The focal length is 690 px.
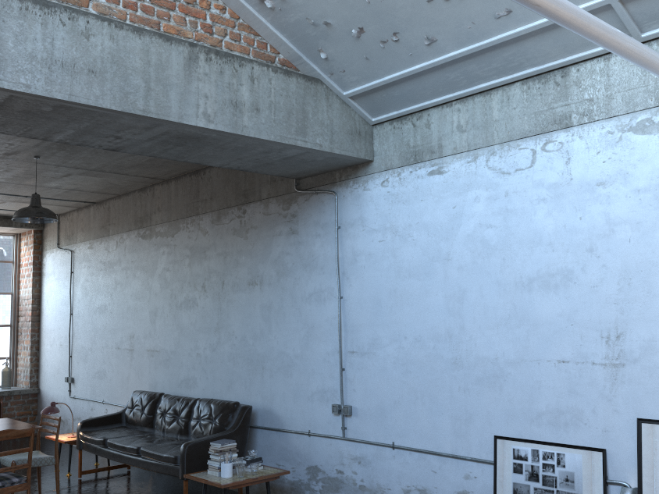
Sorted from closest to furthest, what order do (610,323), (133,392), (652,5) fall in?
1. (652,5)
2. (610,323)
3. (133,392)

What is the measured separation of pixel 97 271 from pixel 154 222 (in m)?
1.88

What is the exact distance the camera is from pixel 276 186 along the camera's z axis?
7.71 meters

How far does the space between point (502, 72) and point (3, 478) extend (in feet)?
18.9

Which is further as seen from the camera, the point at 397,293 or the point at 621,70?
the point at 397,293

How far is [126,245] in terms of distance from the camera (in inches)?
402

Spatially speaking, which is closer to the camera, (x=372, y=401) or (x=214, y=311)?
(x=372, y=401)

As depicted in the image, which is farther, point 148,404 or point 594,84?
point 148,404

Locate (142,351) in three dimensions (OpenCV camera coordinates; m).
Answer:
(-2.63, 1.47, 9.69)

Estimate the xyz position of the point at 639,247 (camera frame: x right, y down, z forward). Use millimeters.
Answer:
(2116, -2, 4809)

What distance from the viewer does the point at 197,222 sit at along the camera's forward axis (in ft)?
29.0

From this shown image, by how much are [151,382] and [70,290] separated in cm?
302

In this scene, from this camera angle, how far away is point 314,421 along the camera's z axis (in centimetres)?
707

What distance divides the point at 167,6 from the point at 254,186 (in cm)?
297

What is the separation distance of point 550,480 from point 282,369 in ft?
10.4

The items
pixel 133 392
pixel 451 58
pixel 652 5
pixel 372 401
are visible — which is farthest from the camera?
pixel 133 392

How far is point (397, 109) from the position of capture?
637 cm

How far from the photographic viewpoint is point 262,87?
5.76 meters

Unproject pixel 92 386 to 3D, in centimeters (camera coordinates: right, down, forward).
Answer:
(-371, 219, 1078)

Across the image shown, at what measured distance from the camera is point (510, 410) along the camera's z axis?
17.9ft

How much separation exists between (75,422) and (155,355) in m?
2.81

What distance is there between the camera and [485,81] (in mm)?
5687

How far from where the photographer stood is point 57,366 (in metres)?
11.8
